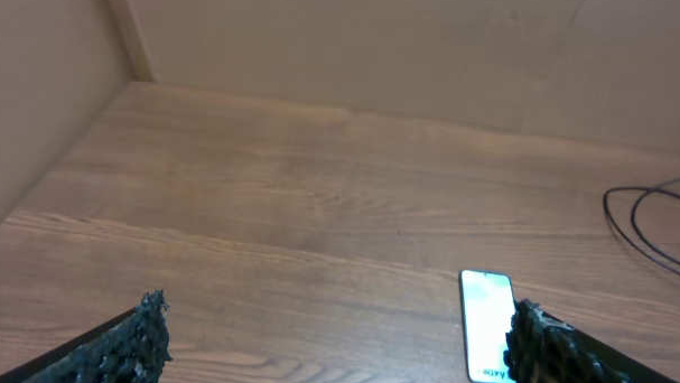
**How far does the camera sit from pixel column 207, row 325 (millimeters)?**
It's about 484 millimeters away.

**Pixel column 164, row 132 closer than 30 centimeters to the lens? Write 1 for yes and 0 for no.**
0

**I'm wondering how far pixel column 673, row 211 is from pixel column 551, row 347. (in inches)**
Approximately 32.4 inches.

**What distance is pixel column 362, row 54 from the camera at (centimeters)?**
It's 71.9 centimeters away.

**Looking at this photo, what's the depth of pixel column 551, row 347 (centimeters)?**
Estimated at 8.0 centimeters.

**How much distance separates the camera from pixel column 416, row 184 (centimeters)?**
Around 67.3 centimeters.

